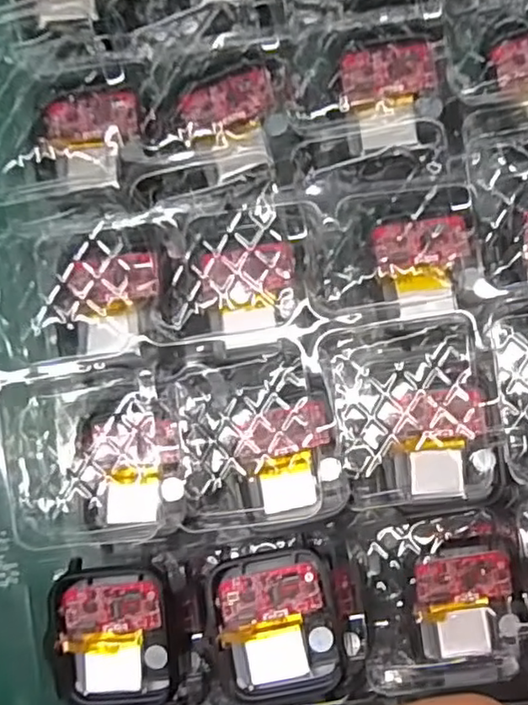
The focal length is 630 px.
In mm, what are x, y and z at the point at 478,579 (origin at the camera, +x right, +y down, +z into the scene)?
(68, 71, 179)

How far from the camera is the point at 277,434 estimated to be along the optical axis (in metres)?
0.192

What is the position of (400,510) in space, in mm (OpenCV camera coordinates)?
(43, 50, 184)

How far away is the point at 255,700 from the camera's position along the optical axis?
0.176m

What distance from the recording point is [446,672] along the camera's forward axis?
182mm

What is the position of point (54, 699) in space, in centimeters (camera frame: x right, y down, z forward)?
(-6.1, 10.7, 19.3)

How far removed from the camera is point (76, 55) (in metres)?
0.228

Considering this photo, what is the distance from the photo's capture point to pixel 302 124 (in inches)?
8.07

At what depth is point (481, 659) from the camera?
7.07 inches

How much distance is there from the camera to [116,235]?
21.7 centimetres

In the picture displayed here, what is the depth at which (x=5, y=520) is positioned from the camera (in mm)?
202

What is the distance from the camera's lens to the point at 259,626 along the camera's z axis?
0.591ft
